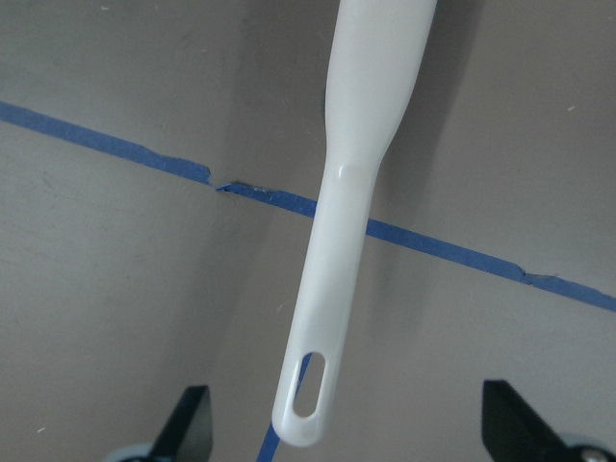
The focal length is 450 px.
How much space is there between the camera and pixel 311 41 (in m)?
0.230

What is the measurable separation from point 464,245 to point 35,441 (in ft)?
0.996

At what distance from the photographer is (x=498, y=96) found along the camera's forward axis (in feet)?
0.778

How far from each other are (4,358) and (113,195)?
13.1cm

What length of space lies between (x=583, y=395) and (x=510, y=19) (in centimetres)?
23.3

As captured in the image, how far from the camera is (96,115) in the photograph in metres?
0.239

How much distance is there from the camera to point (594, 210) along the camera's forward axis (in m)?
0.253

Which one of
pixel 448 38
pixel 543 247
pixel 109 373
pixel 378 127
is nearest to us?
pixel 378 127

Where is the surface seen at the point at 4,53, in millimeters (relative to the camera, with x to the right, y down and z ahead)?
(-159, -93, 231)

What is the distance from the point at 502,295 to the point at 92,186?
24.6 cm

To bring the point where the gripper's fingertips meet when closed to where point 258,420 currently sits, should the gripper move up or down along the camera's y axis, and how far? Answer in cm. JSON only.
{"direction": "down", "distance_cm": 6.4}

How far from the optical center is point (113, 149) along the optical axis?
24.4 cm

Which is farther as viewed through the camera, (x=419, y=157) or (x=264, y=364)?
(x=264, y=364)

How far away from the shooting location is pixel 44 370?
28.0 centimetres

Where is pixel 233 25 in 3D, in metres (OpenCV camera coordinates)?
(-0.039, -0.106, 0.228)

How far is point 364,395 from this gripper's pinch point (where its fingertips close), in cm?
13.5

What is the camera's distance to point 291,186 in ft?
0.819

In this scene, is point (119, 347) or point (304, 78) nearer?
point (304, 78)

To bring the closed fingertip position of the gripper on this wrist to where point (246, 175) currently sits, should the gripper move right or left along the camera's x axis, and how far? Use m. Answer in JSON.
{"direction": "left", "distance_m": 0.047}

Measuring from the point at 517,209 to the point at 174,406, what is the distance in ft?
0.800

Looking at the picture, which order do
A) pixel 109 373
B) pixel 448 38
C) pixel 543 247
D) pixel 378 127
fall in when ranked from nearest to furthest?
1. pixel 378 127
2. pixel 448 38
3. pixel 543 247
4. pixel 109 373

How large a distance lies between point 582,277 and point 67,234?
302 millimetres

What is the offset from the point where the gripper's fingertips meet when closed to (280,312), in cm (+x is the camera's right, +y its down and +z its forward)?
(-2.9, -1.0, 10.9)

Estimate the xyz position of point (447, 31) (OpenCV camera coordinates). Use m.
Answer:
(0.071, -0.103, 0.228)

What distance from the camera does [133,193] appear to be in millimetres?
250

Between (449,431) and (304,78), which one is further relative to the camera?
(449,431)

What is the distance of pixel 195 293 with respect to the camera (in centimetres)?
26.6
